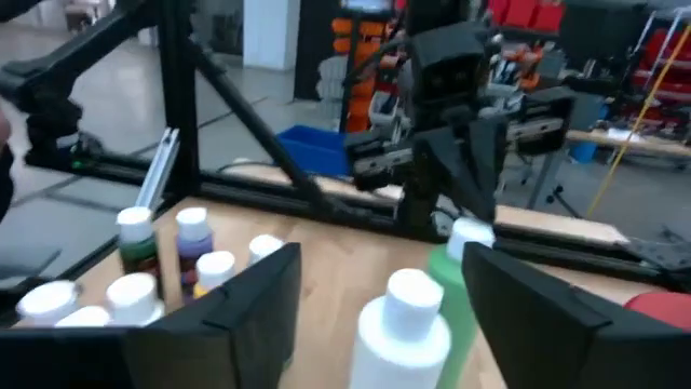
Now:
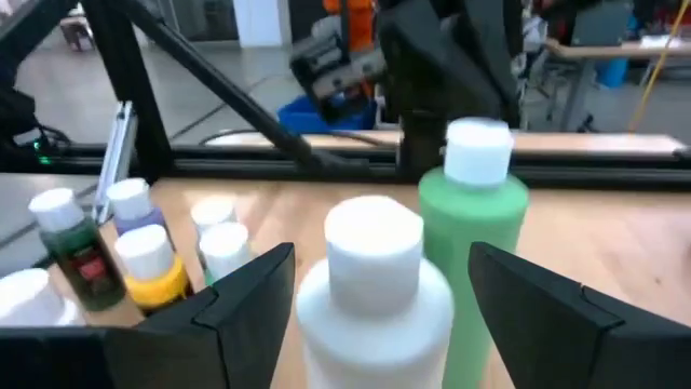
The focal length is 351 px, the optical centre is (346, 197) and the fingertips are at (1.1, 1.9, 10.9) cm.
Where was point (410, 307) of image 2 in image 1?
[427, 338]
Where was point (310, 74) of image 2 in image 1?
[353, 153]
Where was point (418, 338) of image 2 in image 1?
[430, 356]
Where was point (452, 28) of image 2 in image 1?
[461, 150]
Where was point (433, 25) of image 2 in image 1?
[451, 144]
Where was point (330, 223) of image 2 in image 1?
[390, 282]
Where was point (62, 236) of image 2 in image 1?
[134, 246]
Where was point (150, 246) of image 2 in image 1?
[222, 268]
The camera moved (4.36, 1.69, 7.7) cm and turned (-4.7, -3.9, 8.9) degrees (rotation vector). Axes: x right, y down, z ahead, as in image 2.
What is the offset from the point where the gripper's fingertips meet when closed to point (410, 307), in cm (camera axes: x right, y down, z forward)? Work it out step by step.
Match in image 1: (427, 338)
Lens distortion: small
With the camera's turn undone = (427, 338) rotated by (4.7, 3.9, -8.9) degrees = (469, 292)
Parallax in x = 469 - 410 = 59 px
Pixels from centre = 469 - 346 = 123 px
Depth = (focal length · move right - pixels from centre · move ahead) / parallax = (351 · 4.36 - 123 · 7.7) / 59 = (1530.36 - 947.1) / 59 = 583.26 / 59 = 9.9 cm
Right of the camera = (x - centre x) · depth / focal length = (410 - 346) · 9.9 / 351 = 1.8 cm
Down from the camera = (y - centre y) · depth / focal length = (307 - 197) · 9.9 / 351 = 3.1 cm
Offset = (right, down, depth) - fingertips = (1.8, 3.1, 9.9) - (1.1, 1.9, 10.9) = (0.7, 1.2, -1.0) cm
If I closed now, would that point be between the fingertips? yes
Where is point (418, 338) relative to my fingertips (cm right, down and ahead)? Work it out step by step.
Match in image 1: (430, 356)
Lens distortion: small
With the camera's turn undone = (430, 356) rotated by (4.7, 3.9, -8.9) degrees = (474, 309)
Parallax in x = 474 - 418 = 56 px
Pixels from centre = 474 - 346 = 128 px
Depth = (focal length · move right - pixels from centre · move ahead) / parallax = (351 · 4.36 - 128 · 7.7) / 56 = (1530.36 - 985.6) / 56 = 544.76 / 56 = 9.7 cm
Right of the camera = (x - centre x) · depth / focal length = (418 - 346) · 9.7 / 351 = 2.0 cm
Down from the camera = (y - centre y) · depth / focal length = (338 - 197) · 9.7 / 351 = 3.9 cm
Offset = (right, down, depth) - fingertips = (2.0, 3.9, 9.7) - (1.1, 1.9, 10.9) = (0.9, 2.0, -1.2) cm
If I closed now, would that point be between the fingertips? maybe
